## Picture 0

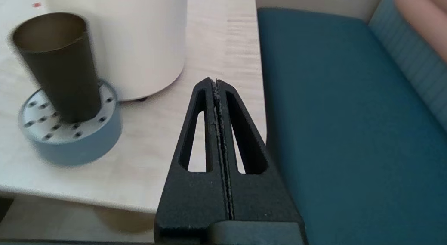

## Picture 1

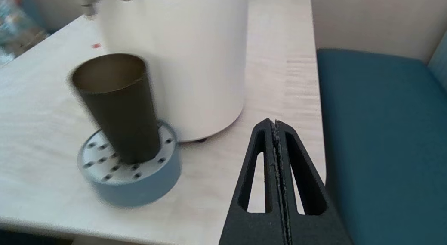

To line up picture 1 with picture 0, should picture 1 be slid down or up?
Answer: Up
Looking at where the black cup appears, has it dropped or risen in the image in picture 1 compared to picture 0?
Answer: Dropped
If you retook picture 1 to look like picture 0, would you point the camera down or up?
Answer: Down
